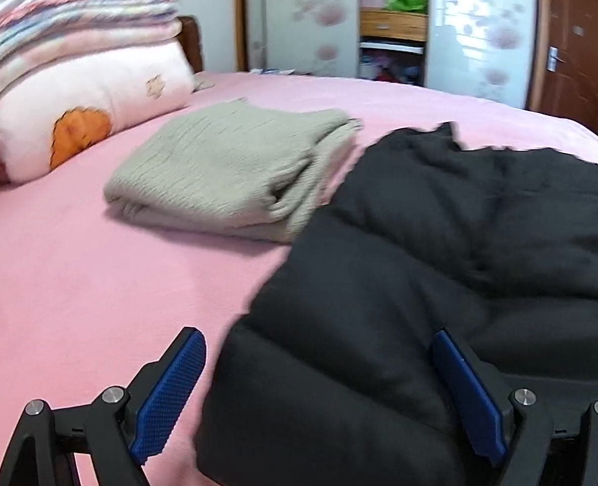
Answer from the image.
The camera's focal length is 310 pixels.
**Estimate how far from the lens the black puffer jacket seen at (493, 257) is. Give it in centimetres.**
11.7 cm from the camera.

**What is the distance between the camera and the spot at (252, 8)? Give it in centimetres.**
178.7 cm from the camera.

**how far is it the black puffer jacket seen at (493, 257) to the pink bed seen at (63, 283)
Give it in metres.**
Around 0.326 m, point to point.

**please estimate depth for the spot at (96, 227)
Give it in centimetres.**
Depth: 30.2 cm.

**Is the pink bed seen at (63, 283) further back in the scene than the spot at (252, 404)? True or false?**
True

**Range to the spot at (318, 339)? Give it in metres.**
Depth: 0.098 m.

